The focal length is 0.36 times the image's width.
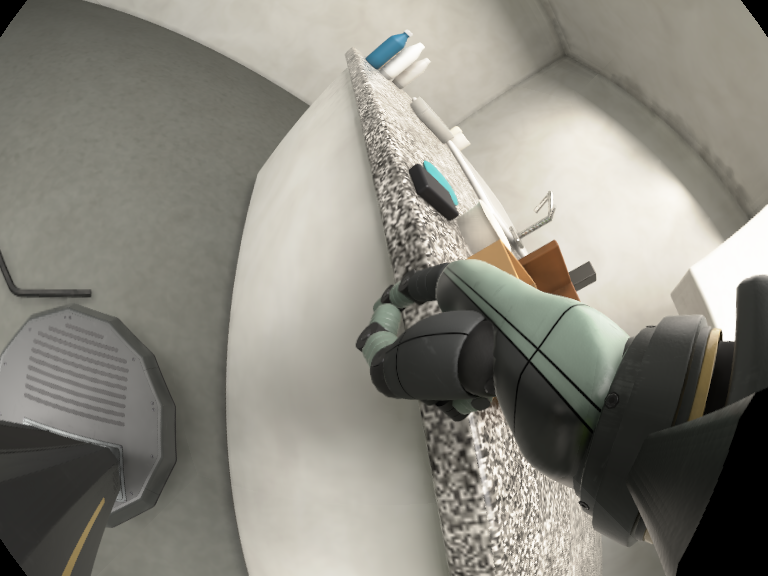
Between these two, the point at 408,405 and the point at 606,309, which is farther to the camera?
the point at 606,309

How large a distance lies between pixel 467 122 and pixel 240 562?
13.066 ft

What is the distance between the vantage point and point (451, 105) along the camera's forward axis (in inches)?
104.83

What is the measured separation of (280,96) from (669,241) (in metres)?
3.47

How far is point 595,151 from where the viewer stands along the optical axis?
166.8 centimetres

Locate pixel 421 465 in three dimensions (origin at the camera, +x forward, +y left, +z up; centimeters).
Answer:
(27.6, -4.4, -20.8)

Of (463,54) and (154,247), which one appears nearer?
(154,247)

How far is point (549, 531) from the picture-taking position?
229 millimetres

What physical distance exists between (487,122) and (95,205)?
11.147ft

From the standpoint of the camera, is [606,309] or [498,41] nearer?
[606,309]

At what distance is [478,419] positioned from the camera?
215mm

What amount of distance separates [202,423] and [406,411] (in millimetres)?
815

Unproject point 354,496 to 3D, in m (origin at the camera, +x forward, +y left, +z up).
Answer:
(0.323, 0.043, -0.305)

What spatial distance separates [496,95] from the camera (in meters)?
2.54

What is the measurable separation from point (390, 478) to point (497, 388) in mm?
307

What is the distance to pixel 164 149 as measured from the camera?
38.56 inches

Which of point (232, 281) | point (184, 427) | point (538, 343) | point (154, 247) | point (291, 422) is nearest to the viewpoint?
point (538, 343)

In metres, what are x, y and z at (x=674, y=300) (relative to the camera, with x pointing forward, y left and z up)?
(0.716, -1.254, -0.054)

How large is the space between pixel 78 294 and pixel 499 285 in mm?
1125

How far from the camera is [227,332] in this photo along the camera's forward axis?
0.95 m

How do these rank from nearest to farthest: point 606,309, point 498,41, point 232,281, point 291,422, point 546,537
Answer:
point 546,537, point 291,422, point 232,281, point 606,309, point 498,41

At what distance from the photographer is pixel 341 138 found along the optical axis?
685mm

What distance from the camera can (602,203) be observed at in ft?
5.21
